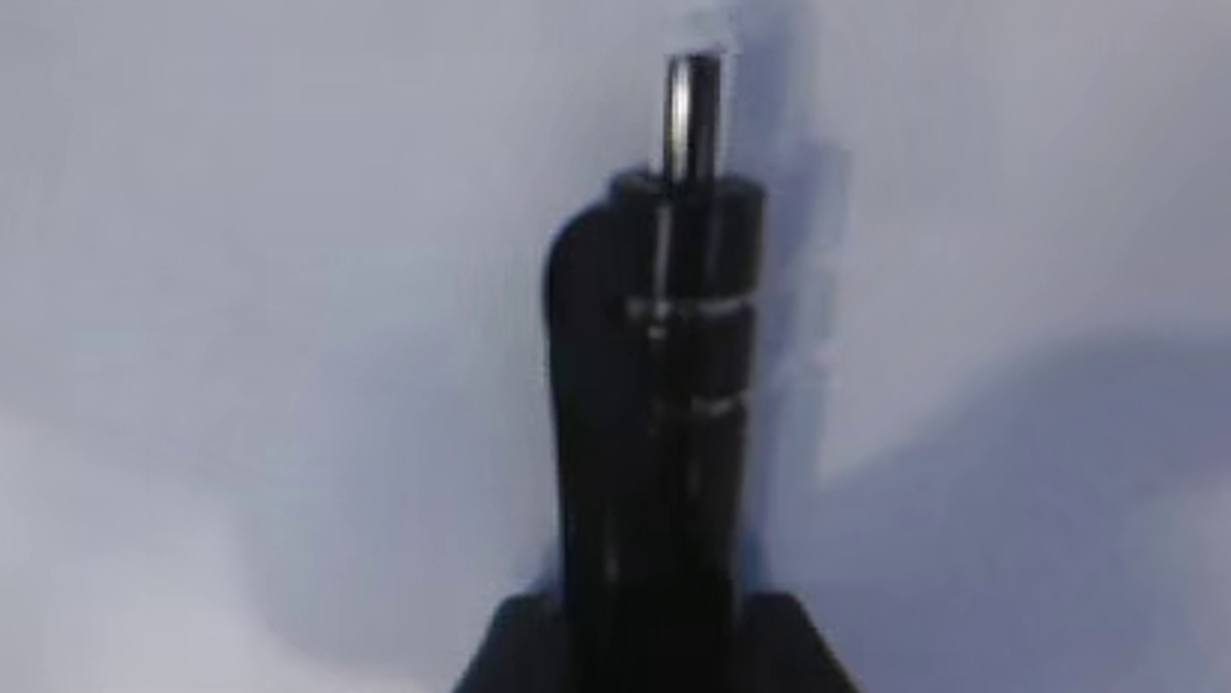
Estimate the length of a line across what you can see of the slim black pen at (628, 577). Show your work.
Actual size ~ 1.3 cm
Endpoints: (564, 573), (737, 584)
Size in the image = sqrt((737 - 564)**2 + (584 - 573)**2) = 173 px
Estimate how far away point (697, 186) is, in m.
0.100
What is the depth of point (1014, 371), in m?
0.116
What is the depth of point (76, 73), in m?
0.116
